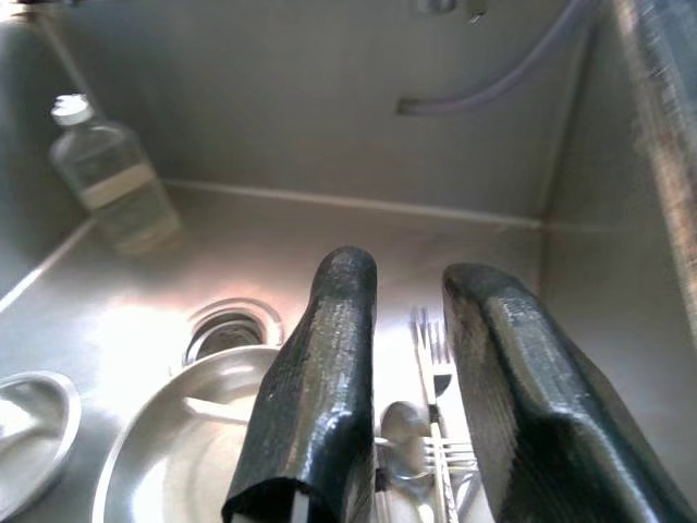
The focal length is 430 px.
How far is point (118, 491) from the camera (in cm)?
29.0
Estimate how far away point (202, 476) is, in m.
0.313
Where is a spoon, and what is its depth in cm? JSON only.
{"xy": [402, 430], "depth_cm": 31.7}
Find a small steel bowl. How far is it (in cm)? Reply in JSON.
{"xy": [27, 418], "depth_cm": 35.3}
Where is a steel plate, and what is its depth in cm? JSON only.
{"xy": [186, 459], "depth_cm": 32.0}
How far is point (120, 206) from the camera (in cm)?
46.3
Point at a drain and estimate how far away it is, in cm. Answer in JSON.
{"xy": [230, 328], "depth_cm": 41.7}
